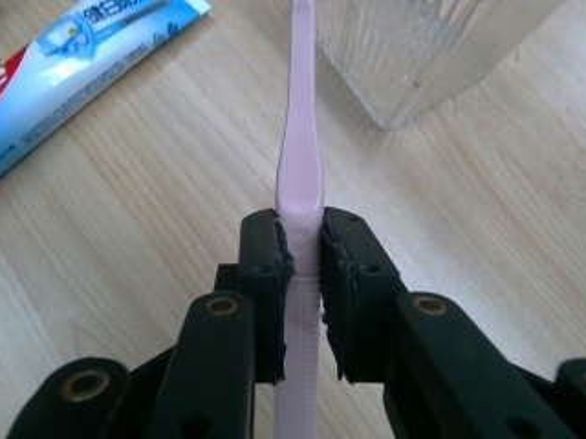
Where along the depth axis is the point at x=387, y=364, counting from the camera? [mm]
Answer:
79 mm
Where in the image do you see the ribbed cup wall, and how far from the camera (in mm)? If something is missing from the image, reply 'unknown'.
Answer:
x=416, y=55, 166 mm
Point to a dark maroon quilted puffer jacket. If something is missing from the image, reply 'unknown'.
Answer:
unknown
